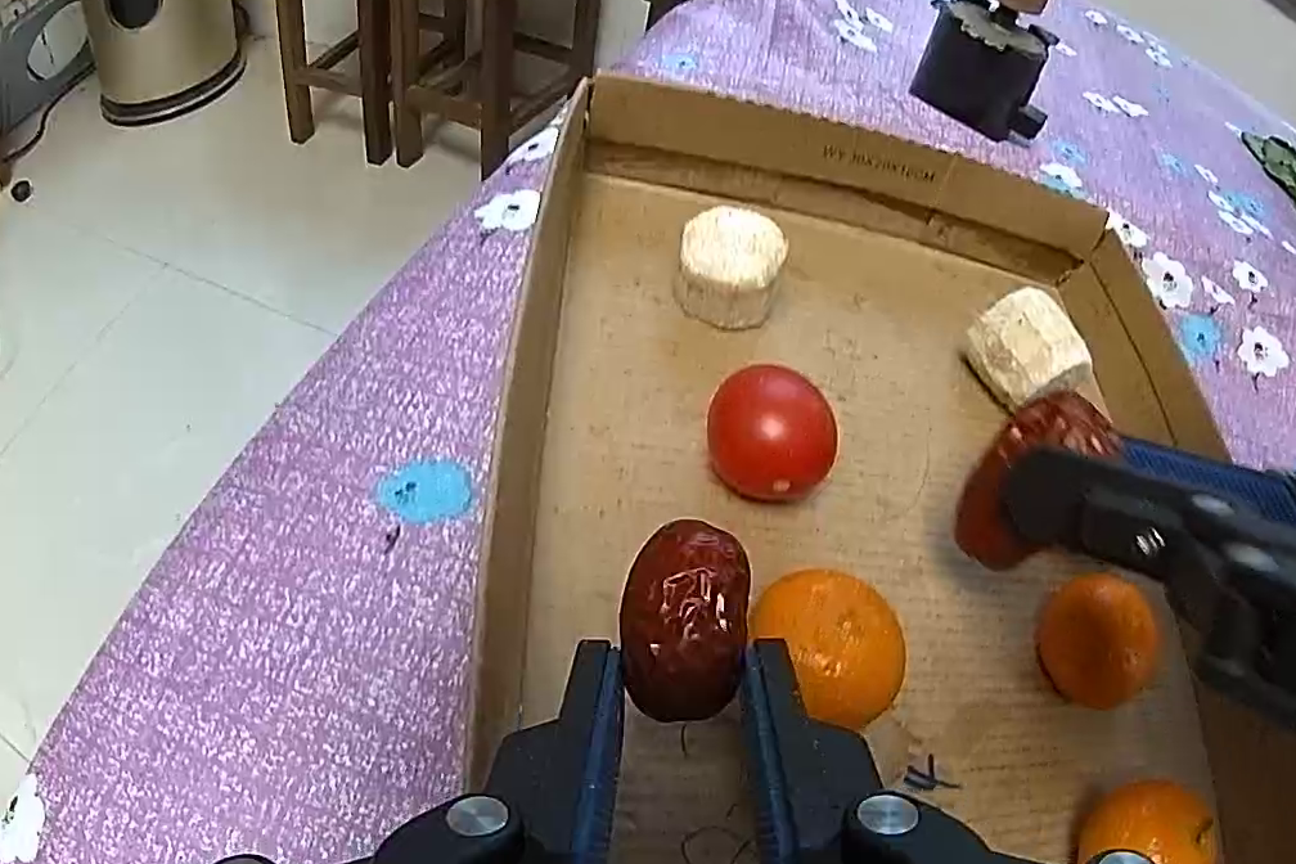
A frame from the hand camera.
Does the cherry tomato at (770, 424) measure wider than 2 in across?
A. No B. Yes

A. No

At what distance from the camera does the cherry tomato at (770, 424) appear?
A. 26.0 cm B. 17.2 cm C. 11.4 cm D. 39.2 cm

B. 17.2 cm

